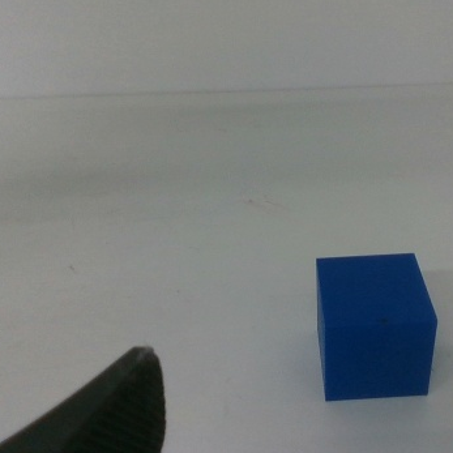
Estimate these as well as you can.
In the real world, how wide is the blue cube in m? 0.052
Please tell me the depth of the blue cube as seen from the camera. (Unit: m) 0.261
